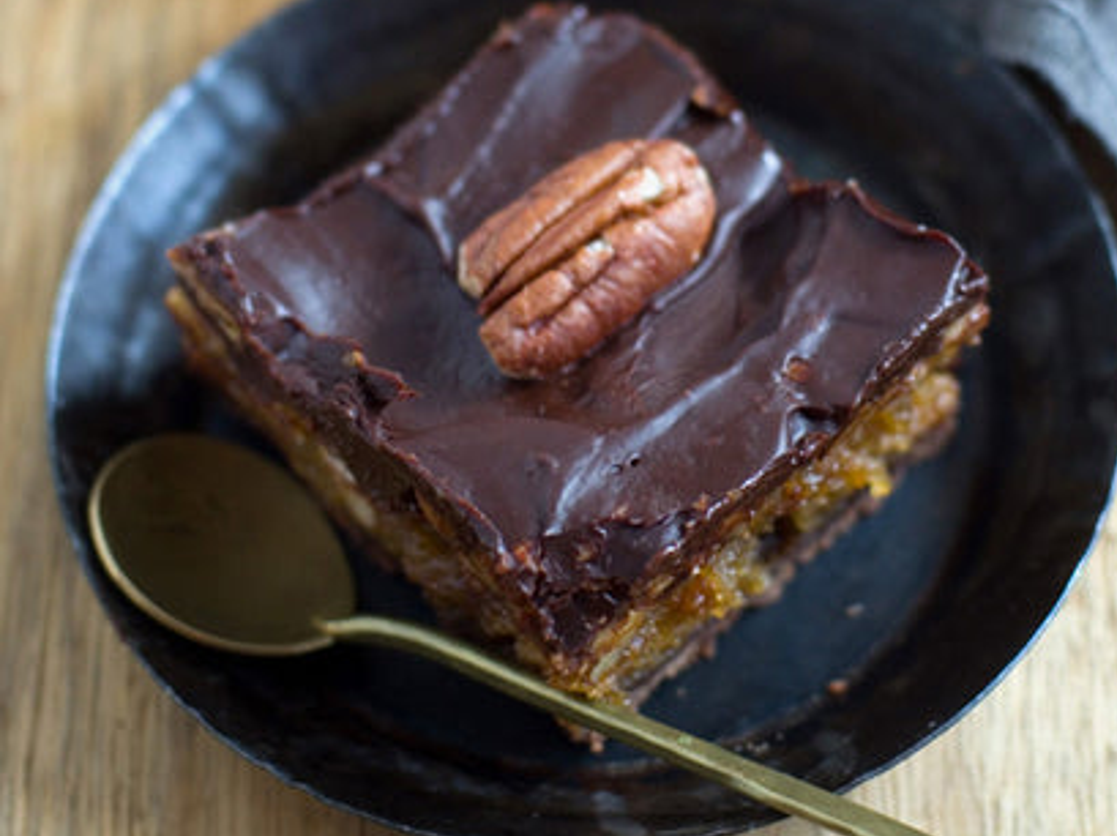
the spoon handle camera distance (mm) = 291
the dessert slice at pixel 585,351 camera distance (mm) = 313
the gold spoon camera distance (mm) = 320
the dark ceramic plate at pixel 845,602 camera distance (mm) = 327
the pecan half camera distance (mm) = 309
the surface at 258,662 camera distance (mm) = 318
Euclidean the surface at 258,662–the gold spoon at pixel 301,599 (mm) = 9
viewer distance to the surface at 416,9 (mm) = 367
